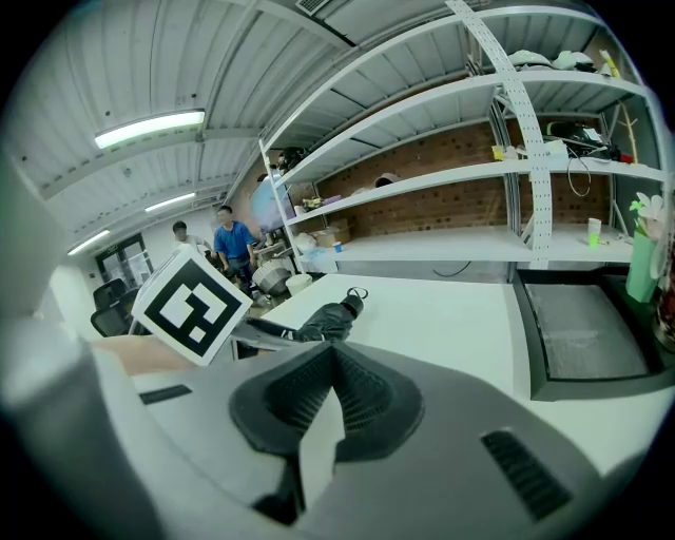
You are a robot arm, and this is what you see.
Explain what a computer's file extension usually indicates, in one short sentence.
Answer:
A file extension usually indicates the file's format, such as .txt for plain text.
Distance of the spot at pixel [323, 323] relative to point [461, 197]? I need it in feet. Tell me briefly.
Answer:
Around 4.8 feet.
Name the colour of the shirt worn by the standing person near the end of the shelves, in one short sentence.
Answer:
The shirt is blue.
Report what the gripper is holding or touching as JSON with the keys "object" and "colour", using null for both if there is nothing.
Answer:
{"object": "thin pointed piece", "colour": "white"}
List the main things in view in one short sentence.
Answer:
In view are a gripper, a black-and-white marker, a white table, metal shelves, two people, black chairs and ceiling lights.
